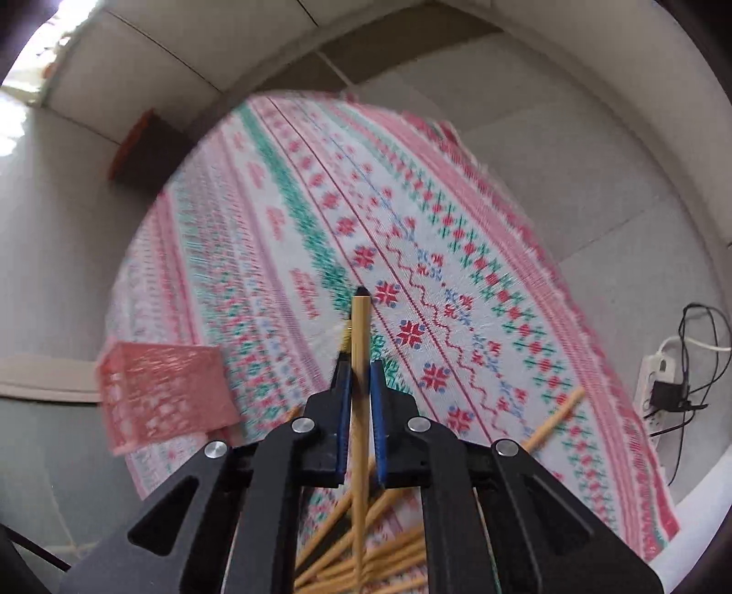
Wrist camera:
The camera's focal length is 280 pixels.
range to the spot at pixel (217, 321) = 224 millimeters
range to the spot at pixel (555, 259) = 342 millimeters
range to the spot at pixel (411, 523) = 134 millimeters
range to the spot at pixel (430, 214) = 162 millimeters
